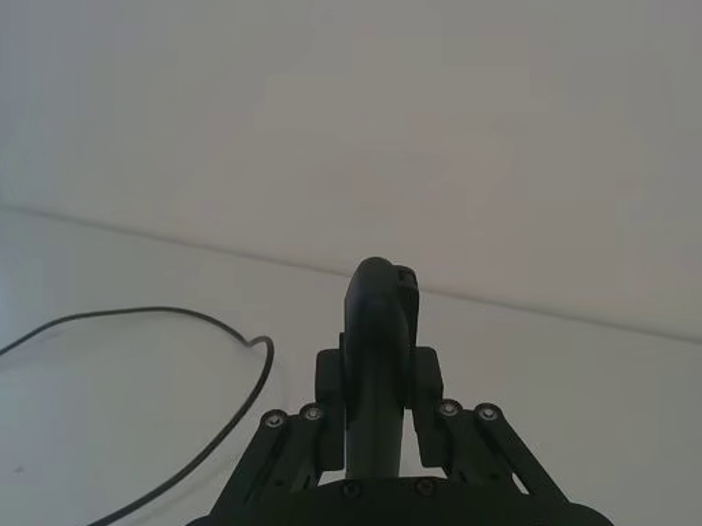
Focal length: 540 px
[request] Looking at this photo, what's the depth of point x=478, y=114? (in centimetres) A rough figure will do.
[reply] That's 47 cm.
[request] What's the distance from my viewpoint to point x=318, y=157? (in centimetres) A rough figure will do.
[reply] I'd say 57 cm.
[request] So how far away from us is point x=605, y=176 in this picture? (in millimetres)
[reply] Somewhere near 448 mm.
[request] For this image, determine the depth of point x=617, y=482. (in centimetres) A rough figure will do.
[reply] That's 35 cm.
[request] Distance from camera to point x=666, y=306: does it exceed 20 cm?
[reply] Yep.
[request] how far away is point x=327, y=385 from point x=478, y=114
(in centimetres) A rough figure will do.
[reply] I get 37 cm.
